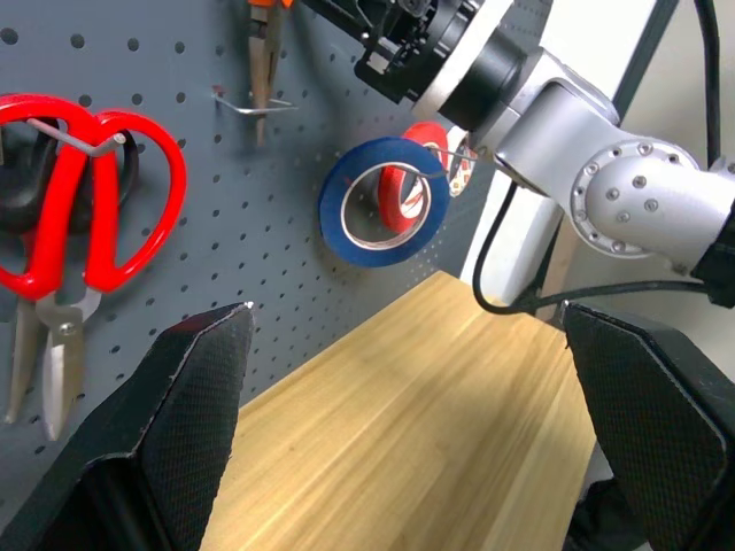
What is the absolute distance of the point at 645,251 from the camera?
0.220 metres

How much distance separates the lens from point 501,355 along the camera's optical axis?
20.12 inches

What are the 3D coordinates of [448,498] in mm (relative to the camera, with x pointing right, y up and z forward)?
(65, -173, 349)

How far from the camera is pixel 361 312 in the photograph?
1.829 feet

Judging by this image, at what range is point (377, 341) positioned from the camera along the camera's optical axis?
0.482 m

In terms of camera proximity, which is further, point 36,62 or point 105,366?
point 105,366

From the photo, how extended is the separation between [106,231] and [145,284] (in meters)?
0.073

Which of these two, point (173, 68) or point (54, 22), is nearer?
point (54, 22)

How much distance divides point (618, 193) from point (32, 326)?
0.287m

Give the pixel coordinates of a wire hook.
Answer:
[247,105]

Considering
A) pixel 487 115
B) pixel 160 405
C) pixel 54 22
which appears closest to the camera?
pixel 160 405

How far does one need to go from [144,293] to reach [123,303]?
0.014 metres

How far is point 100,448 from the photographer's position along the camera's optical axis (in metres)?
0.058

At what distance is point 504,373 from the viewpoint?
486 millimetres

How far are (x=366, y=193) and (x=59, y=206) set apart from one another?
10.49 inches

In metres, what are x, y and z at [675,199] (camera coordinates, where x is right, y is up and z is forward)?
(0.140, 0.036, 0.199)

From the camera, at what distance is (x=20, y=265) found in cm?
20.1

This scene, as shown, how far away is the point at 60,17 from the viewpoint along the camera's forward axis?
0.180 m
